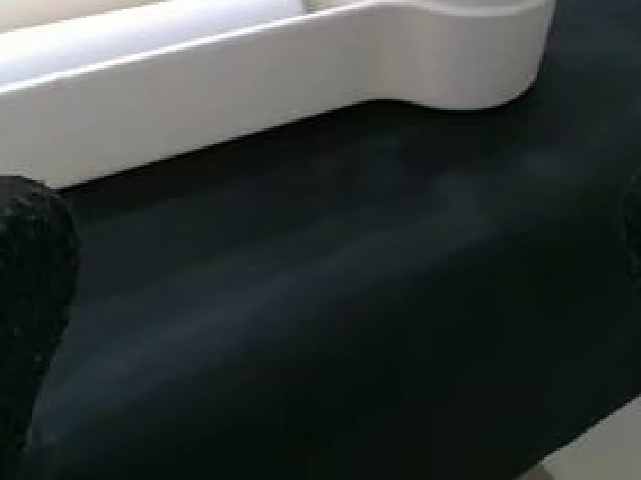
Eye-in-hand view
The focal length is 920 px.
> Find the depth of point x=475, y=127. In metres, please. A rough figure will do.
0.25 metres
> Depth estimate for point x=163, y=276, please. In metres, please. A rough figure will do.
0.21 metres
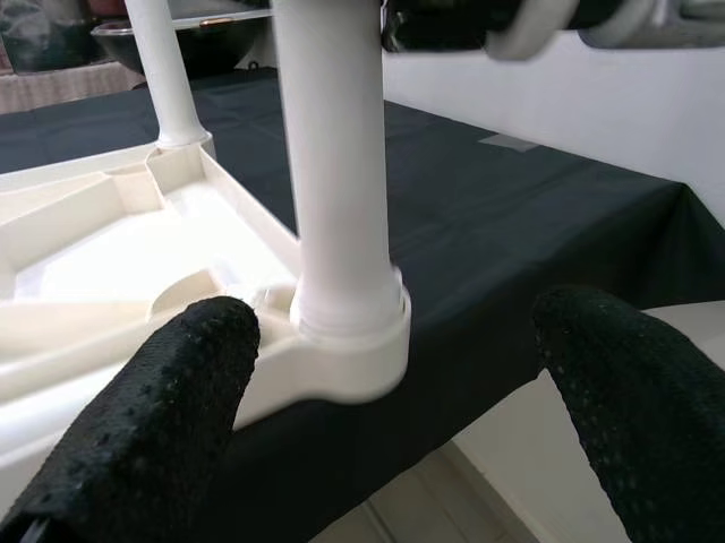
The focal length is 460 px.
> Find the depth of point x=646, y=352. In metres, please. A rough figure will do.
0.07 metres
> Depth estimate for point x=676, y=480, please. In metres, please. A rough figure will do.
0.06 metres
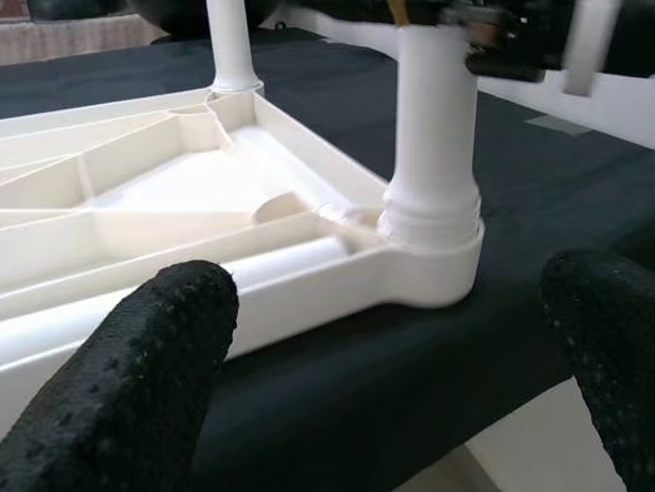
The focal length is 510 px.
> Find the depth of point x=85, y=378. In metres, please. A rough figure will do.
0.06 metres
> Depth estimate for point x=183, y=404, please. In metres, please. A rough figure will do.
0.08 metres
